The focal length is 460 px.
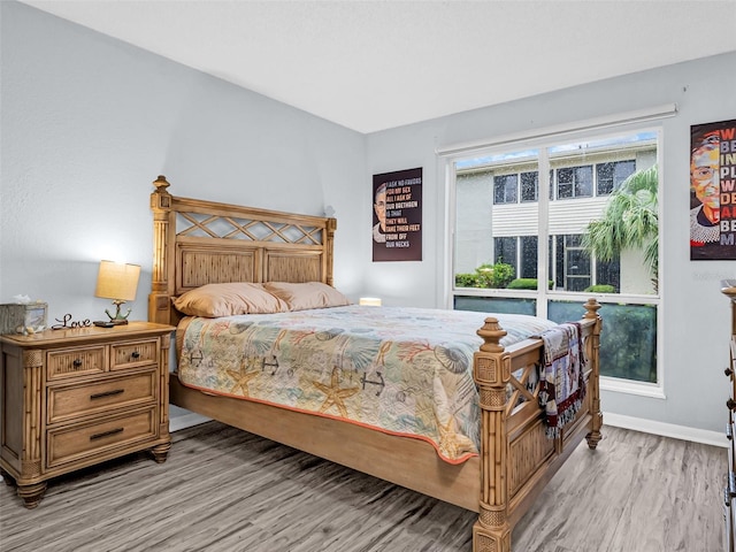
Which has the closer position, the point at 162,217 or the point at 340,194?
the point at 162,217

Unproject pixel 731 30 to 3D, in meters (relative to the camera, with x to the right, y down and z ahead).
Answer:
(2.28, -1.54, 2.87)

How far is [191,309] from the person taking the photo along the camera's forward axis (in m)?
3.15

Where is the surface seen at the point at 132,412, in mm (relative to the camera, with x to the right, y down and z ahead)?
(-1365, 791, 2654)

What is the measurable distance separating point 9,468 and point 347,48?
3.17 meters

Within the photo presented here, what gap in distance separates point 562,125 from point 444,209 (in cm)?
130

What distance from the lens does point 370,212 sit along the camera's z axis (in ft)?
16.8

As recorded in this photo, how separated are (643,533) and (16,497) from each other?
302 cm

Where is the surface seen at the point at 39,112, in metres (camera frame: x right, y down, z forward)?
(-1.95, -0.98, 2.72)

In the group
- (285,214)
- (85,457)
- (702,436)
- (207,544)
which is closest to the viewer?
(207,544)

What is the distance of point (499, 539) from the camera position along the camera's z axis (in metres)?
1.70

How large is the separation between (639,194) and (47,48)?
424 cm

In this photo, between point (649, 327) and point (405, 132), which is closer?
point (649, 327)

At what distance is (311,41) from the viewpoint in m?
3.05

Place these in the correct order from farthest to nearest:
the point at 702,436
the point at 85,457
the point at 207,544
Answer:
the point at 702,436
the point at 85,457
the point at 207,544

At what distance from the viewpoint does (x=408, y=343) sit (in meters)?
2.05

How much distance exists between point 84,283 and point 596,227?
3.82 metres

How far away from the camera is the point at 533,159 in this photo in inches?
163

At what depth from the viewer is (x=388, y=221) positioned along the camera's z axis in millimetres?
4965

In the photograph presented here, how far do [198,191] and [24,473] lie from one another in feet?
6.93

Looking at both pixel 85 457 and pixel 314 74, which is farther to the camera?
pixel 314 74

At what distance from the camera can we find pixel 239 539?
1.96m

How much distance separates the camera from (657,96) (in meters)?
3.42
